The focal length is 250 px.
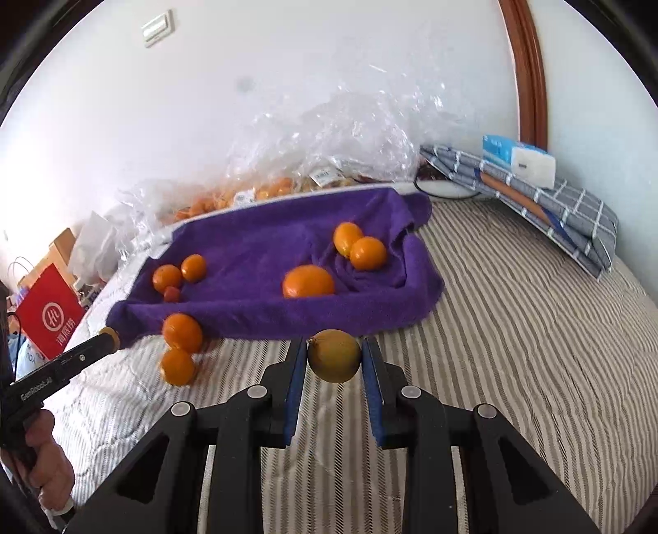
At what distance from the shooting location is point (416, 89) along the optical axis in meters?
0.247

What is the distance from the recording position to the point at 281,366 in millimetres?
94

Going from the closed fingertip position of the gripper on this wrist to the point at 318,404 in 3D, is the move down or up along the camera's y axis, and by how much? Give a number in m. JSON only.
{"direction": "down", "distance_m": 0.047}

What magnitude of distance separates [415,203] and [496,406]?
0.258 m

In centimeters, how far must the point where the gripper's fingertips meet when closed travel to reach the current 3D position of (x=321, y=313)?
5.6

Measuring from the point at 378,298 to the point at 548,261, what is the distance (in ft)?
0.710

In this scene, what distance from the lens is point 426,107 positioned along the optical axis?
24.5cm

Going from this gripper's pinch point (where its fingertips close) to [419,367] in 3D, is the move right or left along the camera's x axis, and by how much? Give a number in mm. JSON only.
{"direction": "right", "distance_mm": 59}

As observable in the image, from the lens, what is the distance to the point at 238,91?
0.386m

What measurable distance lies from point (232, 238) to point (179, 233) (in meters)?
0.103

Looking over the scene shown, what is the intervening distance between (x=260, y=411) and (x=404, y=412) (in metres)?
0.046

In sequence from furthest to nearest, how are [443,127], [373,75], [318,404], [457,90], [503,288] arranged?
[457,90]
[373,75]
[443,127]
[503,288]
[318,404]

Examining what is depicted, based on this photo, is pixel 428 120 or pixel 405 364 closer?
pixel 405 364

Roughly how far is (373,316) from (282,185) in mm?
335

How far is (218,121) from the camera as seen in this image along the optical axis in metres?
0.422

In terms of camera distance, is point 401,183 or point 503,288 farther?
point 401,183

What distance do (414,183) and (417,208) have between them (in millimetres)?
58

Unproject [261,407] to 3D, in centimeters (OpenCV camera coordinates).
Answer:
(-2.3, 4.1, 7.1)

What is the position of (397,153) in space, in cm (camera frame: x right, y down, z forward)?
(9.3, -18.6, 33.1)

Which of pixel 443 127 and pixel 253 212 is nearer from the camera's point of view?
pixel 443 127

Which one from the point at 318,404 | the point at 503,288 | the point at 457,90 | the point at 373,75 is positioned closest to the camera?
the point at 318,404

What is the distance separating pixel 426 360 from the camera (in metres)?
0.166

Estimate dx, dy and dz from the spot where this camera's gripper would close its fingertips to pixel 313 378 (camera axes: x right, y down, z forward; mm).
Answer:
(-15, 34, 42)

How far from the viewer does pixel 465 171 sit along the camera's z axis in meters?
0.296

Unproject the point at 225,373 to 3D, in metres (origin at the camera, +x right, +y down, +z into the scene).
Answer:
(-0.090, 0.078, 0.186)

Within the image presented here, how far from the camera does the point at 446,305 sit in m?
0.200

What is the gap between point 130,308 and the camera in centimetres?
22.1
